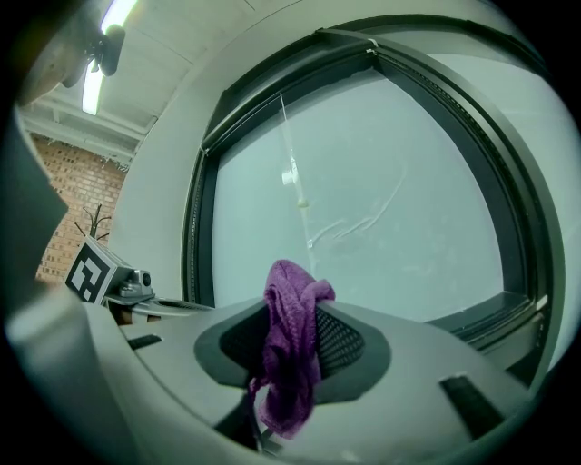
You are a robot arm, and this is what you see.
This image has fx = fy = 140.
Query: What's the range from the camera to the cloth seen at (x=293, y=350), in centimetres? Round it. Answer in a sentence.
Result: The z-distance from the camera to the cloth seen at (x=293, y=350) is 8 centimetres.
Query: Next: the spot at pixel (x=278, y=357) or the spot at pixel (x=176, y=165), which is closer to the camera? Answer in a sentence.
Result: Between the spot at pixel (x=278, y=357) and the spot at pixel (x=176, y=165), the one closer to the camera is the spot at pixel (x=278, y=357).
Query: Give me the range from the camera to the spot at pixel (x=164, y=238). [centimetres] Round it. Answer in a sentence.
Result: The camera sees the spot at pixel (x=164, y=238) at a depth of 42 centimetres.
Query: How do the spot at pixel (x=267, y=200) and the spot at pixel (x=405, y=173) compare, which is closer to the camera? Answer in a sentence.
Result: Measured from the camera, the closer of the spot at pixel (x=267, y=200) and the spot at pixel (x=405, y=173) is the spot at pixel (x=405, y=173).
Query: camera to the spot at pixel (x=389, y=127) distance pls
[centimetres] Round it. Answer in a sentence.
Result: The distance between the lens and the spot at pixel (x=389, y=127) is 23 centimetres.
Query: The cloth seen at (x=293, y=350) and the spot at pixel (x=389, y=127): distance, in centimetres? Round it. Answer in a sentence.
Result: Between the cloth seen at (x=293, y=350) and the spot at pixel (x=389, y=127), the distance is 42 centimetres.
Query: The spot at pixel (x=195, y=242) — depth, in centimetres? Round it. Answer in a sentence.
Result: The depth of the spot at pixel (x=195, y=242) is 44 centimetres.
